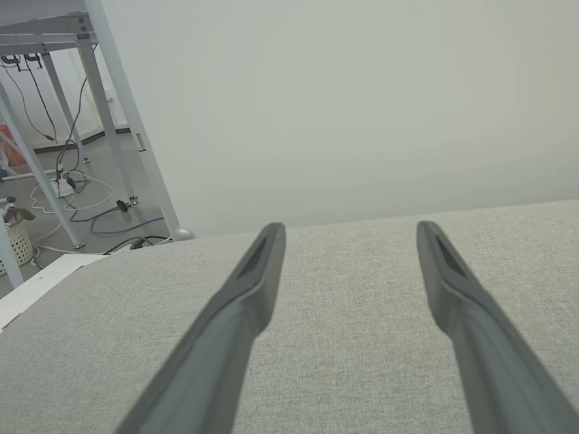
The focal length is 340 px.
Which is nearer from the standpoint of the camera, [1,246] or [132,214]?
[1,246]

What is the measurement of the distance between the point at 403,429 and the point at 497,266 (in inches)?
7.34

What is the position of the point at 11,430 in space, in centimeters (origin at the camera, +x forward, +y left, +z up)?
(26.3, 20.3, -15.8)

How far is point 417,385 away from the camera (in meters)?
0.216

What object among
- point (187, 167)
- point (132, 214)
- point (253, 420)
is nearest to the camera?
point (253, 420)

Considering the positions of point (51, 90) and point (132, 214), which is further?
point (51, 90)

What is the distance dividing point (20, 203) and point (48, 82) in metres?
1.072

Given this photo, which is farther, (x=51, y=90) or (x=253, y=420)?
(x=51, y=90)

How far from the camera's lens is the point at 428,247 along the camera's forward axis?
90 millimetres

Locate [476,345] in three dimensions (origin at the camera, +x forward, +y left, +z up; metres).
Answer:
(0.064, -0.038, -0.027)

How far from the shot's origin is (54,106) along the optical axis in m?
2.626

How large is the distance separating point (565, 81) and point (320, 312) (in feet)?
1.880

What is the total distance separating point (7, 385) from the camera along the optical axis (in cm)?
30.7

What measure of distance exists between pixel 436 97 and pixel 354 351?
47.1 cm

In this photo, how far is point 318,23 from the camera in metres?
0.519

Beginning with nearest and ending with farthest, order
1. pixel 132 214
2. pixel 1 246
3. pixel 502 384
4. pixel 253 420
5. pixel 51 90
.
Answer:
pixel 502 384 → pixel 253 420 → pixel 1 246 → pixel 132 214 → pixel 51 90

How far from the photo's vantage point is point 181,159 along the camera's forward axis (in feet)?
2.243

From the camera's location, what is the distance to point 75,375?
0.297 meters

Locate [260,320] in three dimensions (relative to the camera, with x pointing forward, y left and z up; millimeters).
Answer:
(85, 7, -26)

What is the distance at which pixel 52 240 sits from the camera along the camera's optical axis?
4.762 feet

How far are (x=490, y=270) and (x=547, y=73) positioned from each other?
0.424 m

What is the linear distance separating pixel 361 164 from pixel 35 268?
122.4cm

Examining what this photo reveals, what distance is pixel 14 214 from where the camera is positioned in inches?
52.01
